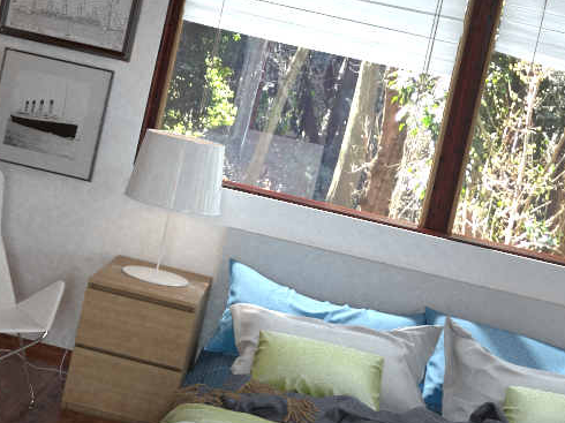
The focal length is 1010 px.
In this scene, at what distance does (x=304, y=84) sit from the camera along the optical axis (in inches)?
178

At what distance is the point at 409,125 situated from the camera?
452 cm

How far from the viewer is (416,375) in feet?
13.1

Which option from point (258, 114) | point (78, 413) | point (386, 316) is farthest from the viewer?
point (258, 114)

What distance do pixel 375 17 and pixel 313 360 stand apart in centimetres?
162

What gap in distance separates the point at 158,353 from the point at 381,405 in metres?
0.84

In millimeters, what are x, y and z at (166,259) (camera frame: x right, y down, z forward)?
(-514, 211, 4474)

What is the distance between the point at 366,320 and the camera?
4187 millimetres

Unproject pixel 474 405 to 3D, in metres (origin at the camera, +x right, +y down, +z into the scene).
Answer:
(0.69, 0.69, 3.80)

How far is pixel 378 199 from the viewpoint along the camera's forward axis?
4562mm

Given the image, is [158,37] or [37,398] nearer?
[37,398]

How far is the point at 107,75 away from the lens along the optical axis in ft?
14.3

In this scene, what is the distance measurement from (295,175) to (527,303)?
3.69 feet

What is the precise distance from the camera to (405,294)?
4.42m

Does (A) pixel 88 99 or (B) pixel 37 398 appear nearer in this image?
(B) pixel 37 398

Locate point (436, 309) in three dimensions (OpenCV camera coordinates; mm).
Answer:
(652, 409, 4422)

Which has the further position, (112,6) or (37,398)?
(112,6)

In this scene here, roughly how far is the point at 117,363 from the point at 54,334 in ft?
2.47

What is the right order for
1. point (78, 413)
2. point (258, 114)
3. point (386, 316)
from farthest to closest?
point (258, 114), point (386, 316), point (78, 413)

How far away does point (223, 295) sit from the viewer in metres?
4.44

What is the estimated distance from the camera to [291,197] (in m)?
4.55

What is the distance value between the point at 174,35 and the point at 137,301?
4.31ft

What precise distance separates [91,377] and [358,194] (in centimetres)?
145
